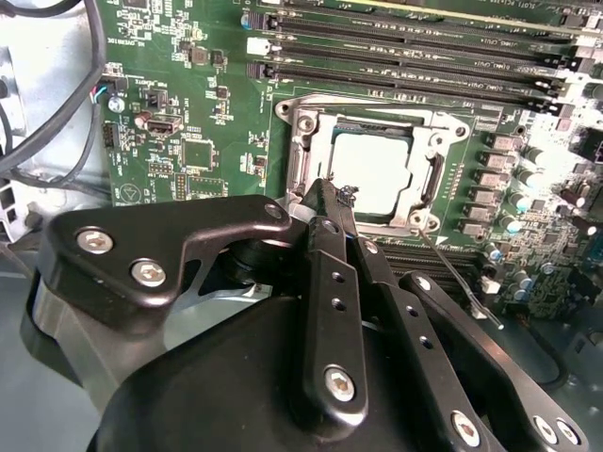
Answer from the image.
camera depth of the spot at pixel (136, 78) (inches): 7.4
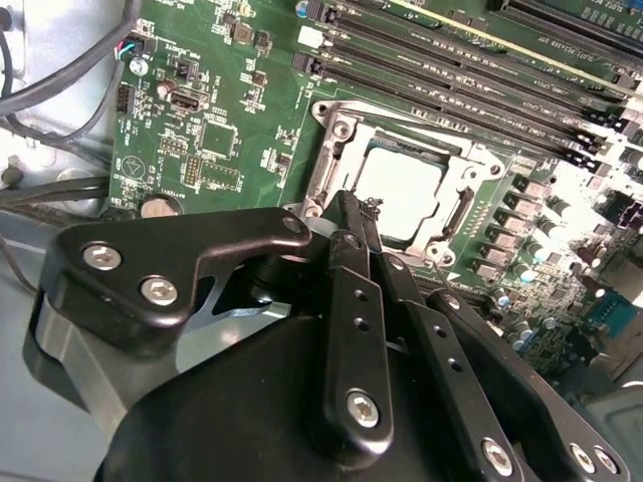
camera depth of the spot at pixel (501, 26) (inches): 6.8
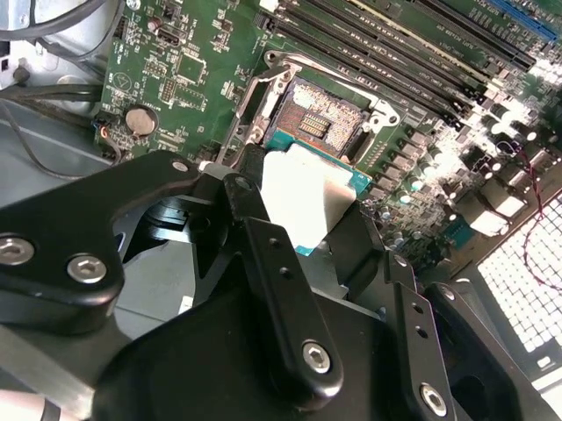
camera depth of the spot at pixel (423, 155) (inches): 10.3
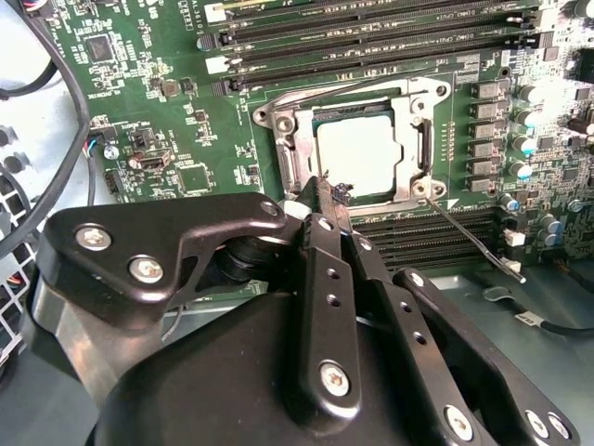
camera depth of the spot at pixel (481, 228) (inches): 8.8
